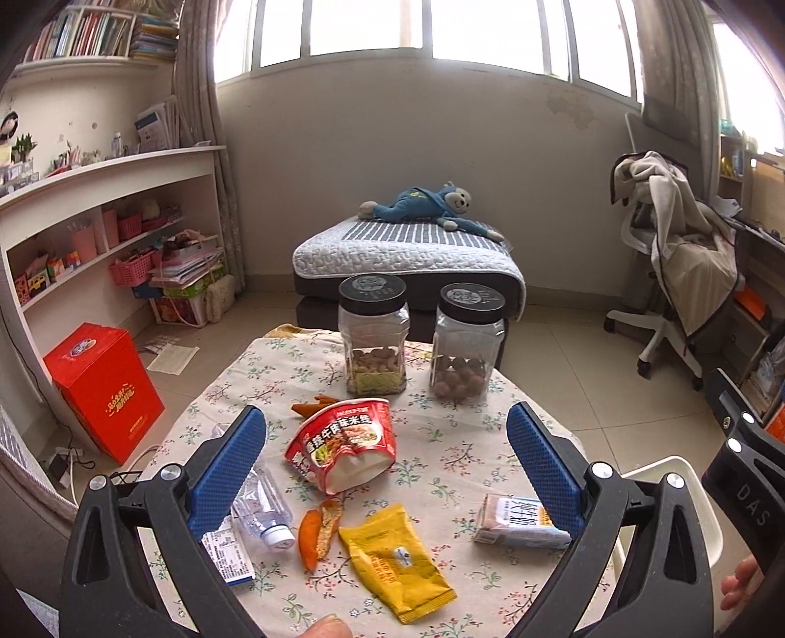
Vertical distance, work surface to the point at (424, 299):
1.8 centimetres
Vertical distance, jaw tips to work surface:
23.1 centimetres
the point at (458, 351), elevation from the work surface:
9.2 centimetres
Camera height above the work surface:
32.9 centimetres
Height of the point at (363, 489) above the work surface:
0.0 centimetres
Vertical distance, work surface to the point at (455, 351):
9.1 centimetres
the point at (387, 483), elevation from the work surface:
0.0 centimetres
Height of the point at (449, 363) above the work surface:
7.0 centimetres
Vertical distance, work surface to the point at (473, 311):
14.9 centimetres
